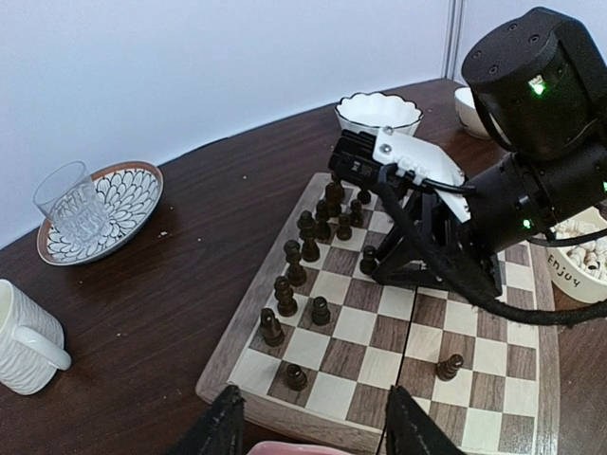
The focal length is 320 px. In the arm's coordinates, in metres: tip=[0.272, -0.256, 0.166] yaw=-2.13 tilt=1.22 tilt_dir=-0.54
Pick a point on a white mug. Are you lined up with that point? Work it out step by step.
White mug: at (45, 353)
Going straight down, the gripper lands at: (325, 450)
Error right in the image ≈ -0.244 m
Error up in the image ≈ 0.039 m
Image right, in the arm's axes = (cos(yaw), sin(yaw)) = (cos(-2.13), sin(-2.13)) = (-0.531, -0.848)
Image up, in the arm's axes = (-sin(yaw), cos(yaw)) = (0.848, -0.531)
Move = error right × image right + error up × image up = -0.244 × (-0.531, -0.848) + 0.039 × (0.848, -0.531) = (0.163, 0.186) m
Target = tip + move = (0.272, -0.256) + (0.163, 0.186) = (0.435, -0.070) m
Length of the move = √(0.163² + 0.186²) = 0.247 m
Lined up (within 0.02 m)? 0.247 ≥ 0.02, so no
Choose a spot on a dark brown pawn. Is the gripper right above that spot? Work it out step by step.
Dark brown pawn: at (448, 369)
Going straight down, the gripper lands at: (325, 450)
Error right in the image ≈ 0.090 m
Error up in the image ≈ 0.050 m
Image right, in the arm's axes = (cos(yaw), sin(yaw)) = (cos(-2.13), sin(-2.13)) = (-0.531, -0.848)
Image up, in the arm's axes = (-sin(yaw), cos(yaw)) = (0.848, -0.531)
Move = error right × image right + error up × image up = 0.090 × (-0.531, -0.848) + 0.050 × (0.848, -0.531) = (-0.005, -0.103) m
Target = tip + move = (0.272, -0.256) + (-0.005, -0.103) = (0.267, -0.359) m
Length of the move = √((-0.005)² + (-0.103)²) = 0.103 m
Lined up (within 0.02 m)? 0.103 ≥ 0.02, so no
